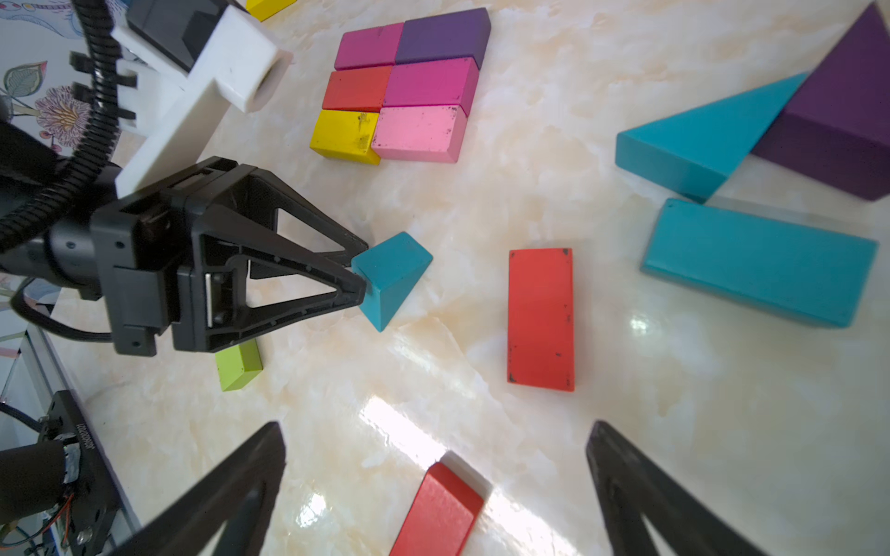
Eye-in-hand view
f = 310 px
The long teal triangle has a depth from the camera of 11.8 centimetres.
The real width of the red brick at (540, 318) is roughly 2.9 centimetres.
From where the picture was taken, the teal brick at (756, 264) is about 11.6 centimetres away.
